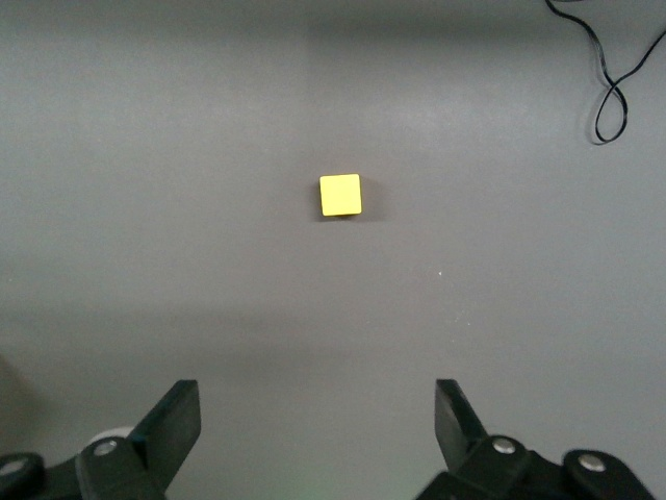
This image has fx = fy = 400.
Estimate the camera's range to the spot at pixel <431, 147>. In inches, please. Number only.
21.5
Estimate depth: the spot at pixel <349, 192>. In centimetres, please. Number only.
51.1
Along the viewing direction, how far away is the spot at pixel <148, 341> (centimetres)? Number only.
61.3
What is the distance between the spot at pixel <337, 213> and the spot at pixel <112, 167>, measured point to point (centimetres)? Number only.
33.7
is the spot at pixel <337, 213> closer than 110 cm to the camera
yes
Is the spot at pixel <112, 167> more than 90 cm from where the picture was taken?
no
